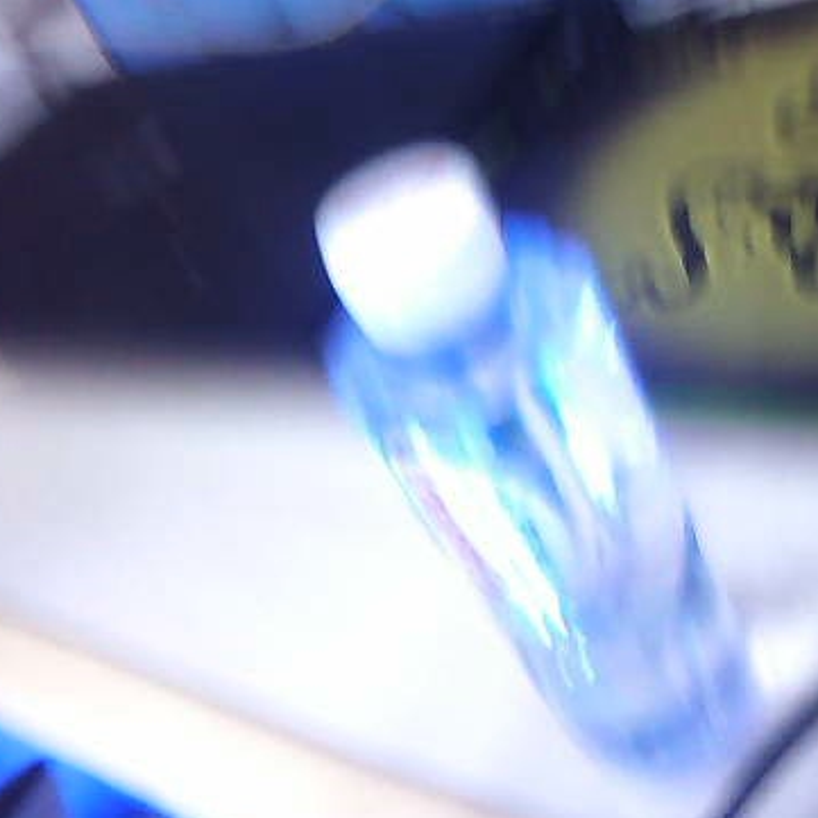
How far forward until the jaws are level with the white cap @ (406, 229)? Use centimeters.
About 10.0 centimeters.
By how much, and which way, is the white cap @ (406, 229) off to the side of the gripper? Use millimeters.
About 19 millimeters to the left, I think.
